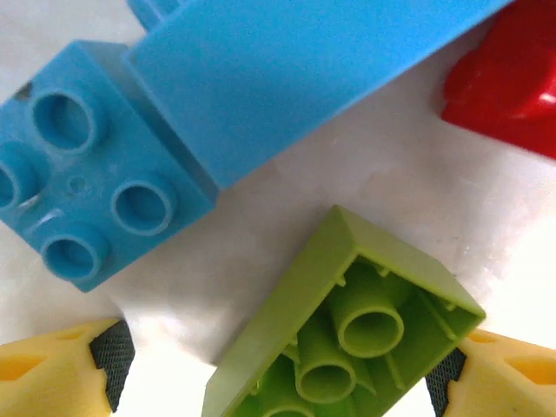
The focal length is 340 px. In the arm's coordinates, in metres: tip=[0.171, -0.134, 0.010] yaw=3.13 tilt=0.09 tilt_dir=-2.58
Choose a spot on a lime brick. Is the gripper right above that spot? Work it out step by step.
Lime brick: pixel (347, 330)
Spot straight below the gripper: (275, 336)
Error right in the image ≈ 0.015 m
Error up in the image ≈ 0.016 m
Image right, in the arm's axes = (cos(yaw), sin(yaw)) = (cos(3.13), sin(3.13)) = (-1.000, 0.012)
Image up, in the arm's axes = (-sin(yaw), cos(yaw)) = (-0.012, -1.000)
Move = error right · image right + error up · image up = 0.015 · (-1.000, 0.012) + 0.016 · (-0.012, -1.000) = (-0.015, -0.016) m
New position = tip + move = (0.171, -0.134) + (-0.015, -0.016) = (0.156, -0.150) m
Length of the move = √((-0.015)² + (-0.016)²) = 0.022 m
Lined up (within 0.02 m)? 0.022 ≥ 0.02, so no
